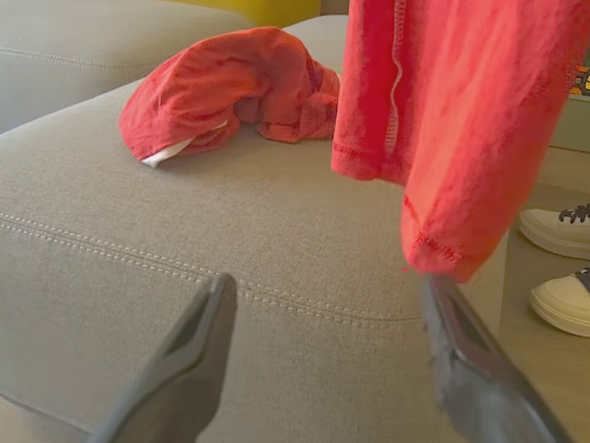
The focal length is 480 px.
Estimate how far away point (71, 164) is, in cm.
43.8
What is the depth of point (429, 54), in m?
0.223
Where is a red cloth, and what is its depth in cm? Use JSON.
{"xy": [248, 76], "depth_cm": 44.3}
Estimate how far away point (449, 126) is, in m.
0.180
